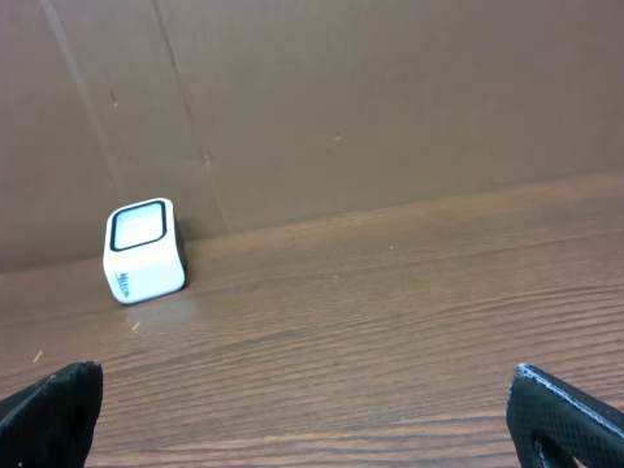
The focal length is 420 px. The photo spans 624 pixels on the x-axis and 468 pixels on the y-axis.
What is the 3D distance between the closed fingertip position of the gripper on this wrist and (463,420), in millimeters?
244

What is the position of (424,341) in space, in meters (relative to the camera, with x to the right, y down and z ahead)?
(0.098, 0.093, 0.369)

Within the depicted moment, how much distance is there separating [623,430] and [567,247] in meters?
0.452

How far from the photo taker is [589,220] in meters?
0.496

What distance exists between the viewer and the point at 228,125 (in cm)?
59.8

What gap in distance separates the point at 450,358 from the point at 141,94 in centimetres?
51.6

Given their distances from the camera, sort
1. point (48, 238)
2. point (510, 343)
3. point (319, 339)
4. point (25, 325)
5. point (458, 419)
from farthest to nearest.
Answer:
point (48, 238)
point (25, 325)
point (319, 339)
point (510, 343)
point (458, 419)

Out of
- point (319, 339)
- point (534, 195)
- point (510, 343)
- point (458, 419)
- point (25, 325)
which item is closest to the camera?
point (458, 419)

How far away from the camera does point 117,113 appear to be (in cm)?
59.3

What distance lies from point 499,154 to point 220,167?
40.6 cm

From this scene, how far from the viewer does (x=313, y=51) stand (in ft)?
1.816

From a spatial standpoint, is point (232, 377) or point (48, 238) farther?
point (48, 238)

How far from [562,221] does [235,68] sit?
1.496 feet

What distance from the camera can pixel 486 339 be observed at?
1.172 ft

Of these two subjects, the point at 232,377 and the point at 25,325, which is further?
the point at 25,325

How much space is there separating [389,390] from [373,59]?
16.56 inches

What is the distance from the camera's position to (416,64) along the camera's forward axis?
0.559 m

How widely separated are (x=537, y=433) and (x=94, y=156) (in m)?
0.670

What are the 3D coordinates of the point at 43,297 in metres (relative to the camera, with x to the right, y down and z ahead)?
(-0.383, 0.090, 0.589)

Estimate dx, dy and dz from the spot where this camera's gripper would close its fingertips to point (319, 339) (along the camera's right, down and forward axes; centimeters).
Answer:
(0.9, 6.5, 30.2)

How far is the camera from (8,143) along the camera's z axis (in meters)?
0.614

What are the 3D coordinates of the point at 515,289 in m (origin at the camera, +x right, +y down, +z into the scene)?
(0.197, 0.053, 0.411)

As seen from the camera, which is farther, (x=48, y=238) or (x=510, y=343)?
(x=48, y=238)

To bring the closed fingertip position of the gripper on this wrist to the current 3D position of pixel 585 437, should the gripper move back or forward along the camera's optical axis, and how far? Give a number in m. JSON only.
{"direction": "back", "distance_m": 0.025}

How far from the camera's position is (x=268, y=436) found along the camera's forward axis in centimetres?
31.0

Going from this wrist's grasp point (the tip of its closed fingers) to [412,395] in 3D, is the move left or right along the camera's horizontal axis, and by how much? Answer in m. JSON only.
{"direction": "right", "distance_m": 0.079}

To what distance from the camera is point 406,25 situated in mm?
539
